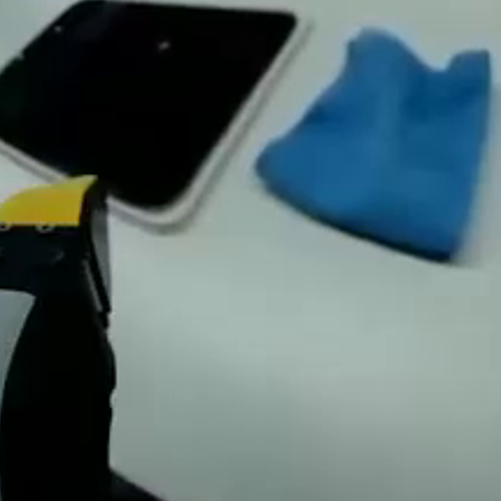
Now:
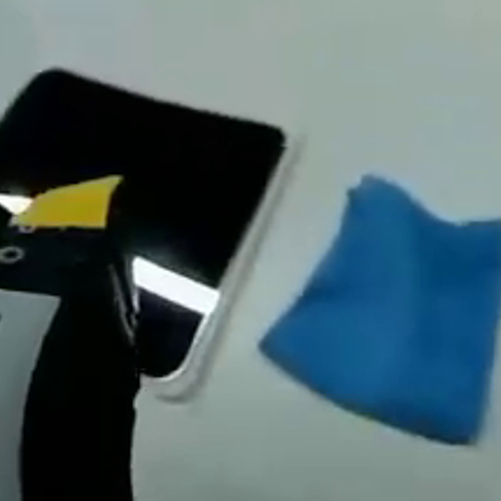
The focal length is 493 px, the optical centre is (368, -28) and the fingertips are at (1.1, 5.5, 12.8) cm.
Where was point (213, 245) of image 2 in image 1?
[220, 107]
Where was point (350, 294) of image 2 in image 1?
[344, 122]
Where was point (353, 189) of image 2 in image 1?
[352, 41]
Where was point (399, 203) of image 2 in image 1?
[393, 51]
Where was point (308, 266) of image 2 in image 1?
[309, 99]
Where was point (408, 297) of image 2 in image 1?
[397, 124]
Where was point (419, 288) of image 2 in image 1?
[407, 116]
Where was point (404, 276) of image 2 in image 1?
[393, 106]
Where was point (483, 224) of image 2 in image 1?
[467, 55]
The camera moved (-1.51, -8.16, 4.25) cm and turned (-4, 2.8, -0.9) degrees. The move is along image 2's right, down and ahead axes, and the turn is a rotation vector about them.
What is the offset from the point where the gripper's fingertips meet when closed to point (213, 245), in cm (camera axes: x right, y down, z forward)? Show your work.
In image 1: (220, 107)
Lens distortion: too large to triangulate
Depth ≈ 20.2 cm
Right of the camera ≈ -7.4 cm
Down from the camera ≈ 13.2 cm
From the fingertips = (right, down, depth) - fingertips = (-7.4, 13.2, 20.2) - (1.1, 5.5, 12.8) = (-8.5, 7.7, 7.4) cm
Between the fingers? no
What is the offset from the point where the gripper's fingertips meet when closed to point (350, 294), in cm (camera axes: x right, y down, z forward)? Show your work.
In image 1: (344, 122)
Lens distortion: too large to triangulate
Depth ≈ 17.3 cm
Right of the camera ≈ -0.7 cm
Down from the camera ≈ 13.4 cm
From the fingertips = (right, down, depth) - fingertips = (-0.7, 13.4, 17.3) - (1.1, 5.5, 12.8) = (-1.8, 7.9, 4.5) cm
Between the fingers? no
